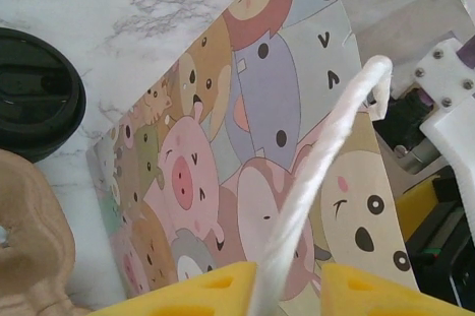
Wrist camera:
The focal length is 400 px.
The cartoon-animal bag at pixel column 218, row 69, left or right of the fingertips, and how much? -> left: 3.4 cm
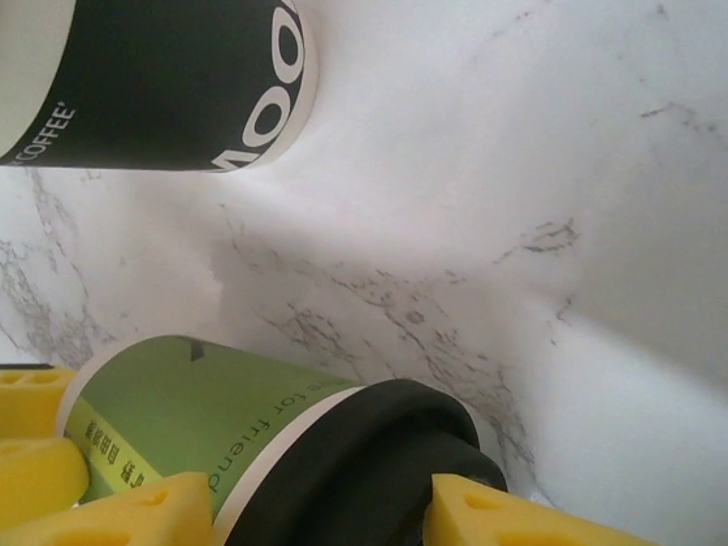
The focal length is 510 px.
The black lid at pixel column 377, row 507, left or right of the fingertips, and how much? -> right: 1.0 cm
